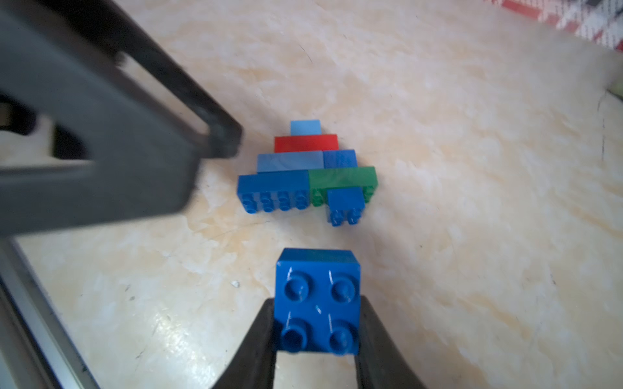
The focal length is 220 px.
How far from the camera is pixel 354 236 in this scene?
20.9 cm

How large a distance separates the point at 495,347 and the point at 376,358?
0.18 metres

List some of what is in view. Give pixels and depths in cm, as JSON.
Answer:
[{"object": "small blue brick", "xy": [318, 300], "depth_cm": 8.1}, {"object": "heart", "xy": [309, 171], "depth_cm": 20.5}]

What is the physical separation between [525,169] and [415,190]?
5.25 inches

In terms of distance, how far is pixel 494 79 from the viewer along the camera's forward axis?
1.016ft

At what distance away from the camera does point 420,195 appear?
0.750ft

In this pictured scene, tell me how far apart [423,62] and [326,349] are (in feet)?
1.23

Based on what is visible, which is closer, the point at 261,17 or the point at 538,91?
the point at 538,91

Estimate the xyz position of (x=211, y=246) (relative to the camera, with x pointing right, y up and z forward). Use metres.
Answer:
(-0.096, -0.048, 0.203)

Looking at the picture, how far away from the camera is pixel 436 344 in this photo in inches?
6.76

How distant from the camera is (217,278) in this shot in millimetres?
191

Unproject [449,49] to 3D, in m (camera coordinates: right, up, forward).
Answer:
(0.212, 0.206, 0.340)

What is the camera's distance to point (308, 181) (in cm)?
20.0

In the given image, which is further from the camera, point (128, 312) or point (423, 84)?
point (423, 84)

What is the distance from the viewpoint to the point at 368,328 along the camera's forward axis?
7.5cm

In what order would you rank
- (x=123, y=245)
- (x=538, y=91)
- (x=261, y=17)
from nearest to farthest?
(x=123, y=245), (x=538, y=91), (x=261, y=17)

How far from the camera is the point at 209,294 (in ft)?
0.61
